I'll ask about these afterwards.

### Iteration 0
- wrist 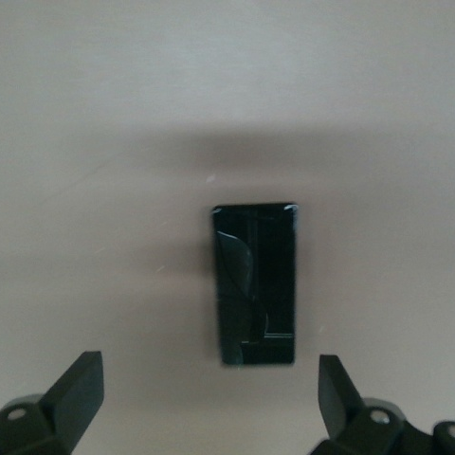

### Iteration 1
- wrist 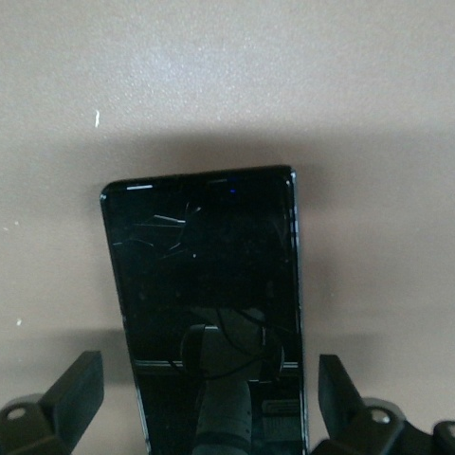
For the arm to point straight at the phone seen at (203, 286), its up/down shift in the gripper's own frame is 4 centimetres up.
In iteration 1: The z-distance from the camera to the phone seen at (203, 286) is 14 centimetres.
